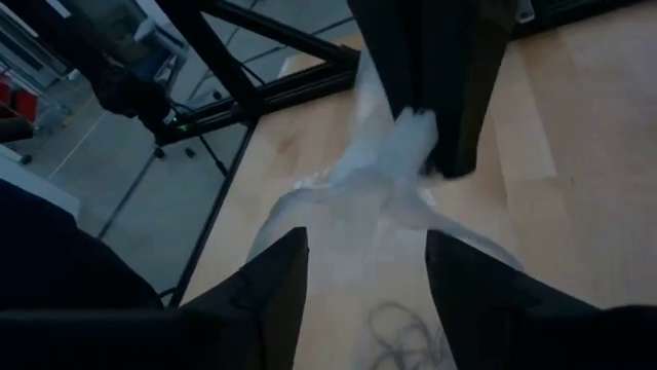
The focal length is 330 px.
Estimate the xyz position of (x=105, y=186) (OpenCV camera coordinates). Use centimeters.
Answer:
(-170.8, -0.2, 249.6)

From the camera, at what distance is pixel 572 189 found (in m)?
0.280

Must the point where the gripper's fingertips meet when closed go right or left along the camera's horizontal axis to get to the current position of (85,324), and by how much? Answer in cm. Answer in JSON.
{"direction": "left", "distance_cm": 3.7}

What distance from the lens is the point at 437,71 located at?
73mm

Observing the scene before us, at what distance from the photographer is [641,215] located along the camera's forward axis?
0.808ft

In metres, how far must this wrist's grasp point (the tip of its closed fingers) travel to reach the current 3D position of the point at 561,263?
0.219

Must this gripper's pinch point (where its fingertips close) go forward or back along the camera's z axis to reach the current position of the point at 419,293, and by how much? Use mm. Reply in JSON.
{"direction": "forward", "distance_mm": 176}

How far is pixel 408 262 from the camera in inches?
12.09

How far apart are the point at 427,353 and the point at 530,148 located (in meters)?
0.214

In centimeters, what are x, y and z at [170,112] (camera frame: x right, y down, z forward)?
(-34.1, -15.7, 70.4)

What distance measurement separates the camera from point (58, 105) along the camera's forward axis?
3690 millimetres

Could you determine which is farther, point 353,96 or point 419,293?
point 353,96

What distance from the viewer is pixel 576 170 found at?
11.37 inches

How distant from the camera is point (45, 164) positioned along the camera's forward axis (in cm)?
319.7

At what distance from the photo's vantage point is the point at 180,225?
5.739 feet

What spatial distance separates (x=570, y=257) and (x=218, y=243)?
0.385m

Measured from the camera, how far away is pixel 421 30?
0.071 meters

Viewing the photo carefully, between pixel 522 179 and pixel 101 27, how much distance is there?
2.403 metres

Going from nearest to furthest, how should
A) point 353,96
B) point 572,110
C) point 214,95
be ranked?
point 572,110 → point 353,96 → point 214,95

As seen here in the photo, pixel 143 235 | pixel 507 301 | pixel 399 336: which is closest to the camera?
pixel 507 301

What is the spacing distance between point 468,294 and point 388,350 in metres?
0.223

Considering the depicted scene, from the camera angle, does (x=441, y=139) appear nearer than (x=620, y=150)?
Yes

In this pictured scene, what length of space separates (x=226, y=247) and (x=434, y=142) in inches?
15.74

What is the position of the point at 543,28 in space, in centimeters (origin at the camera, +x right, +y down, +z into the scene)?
(26.3, -19.6, 40.9)

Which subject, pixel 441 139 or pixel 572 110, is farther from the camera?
pixel 572 110

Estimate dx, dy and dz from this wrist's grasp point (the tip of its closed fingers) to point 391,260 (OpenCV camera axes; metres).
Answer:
(0.046, 0.051, 0.207)
